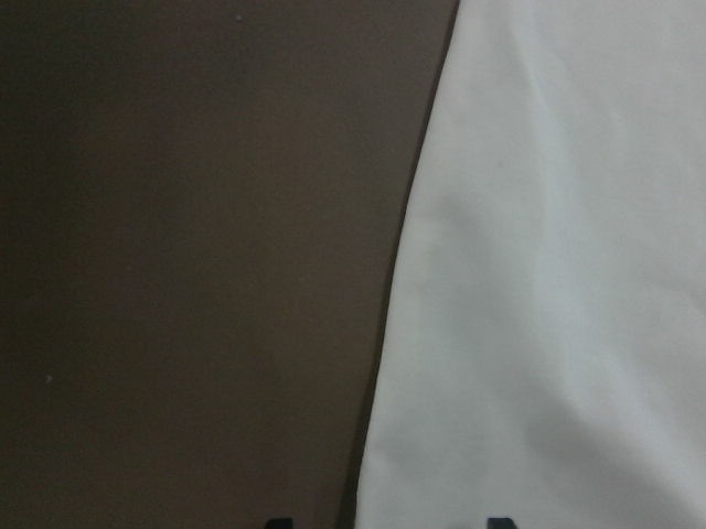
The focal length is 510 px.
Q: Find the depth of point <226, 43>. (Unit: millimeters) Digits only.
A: 166
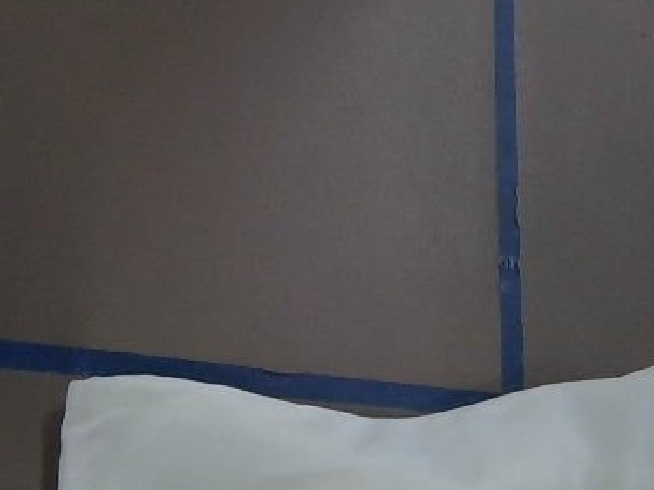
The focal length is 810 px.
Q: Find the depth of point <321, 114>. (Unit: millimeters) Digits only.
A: 342
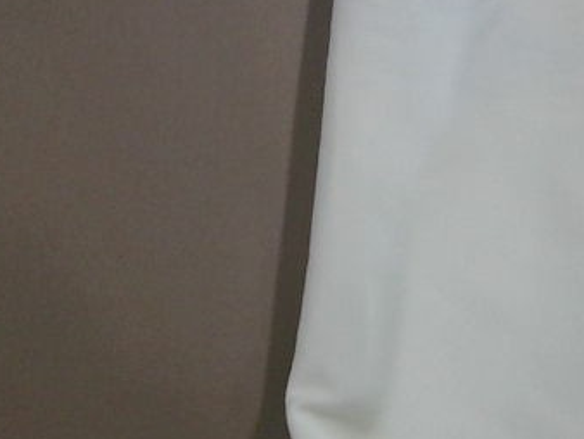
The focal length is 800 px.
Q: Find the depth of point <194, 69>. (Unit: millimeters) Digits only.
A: 191
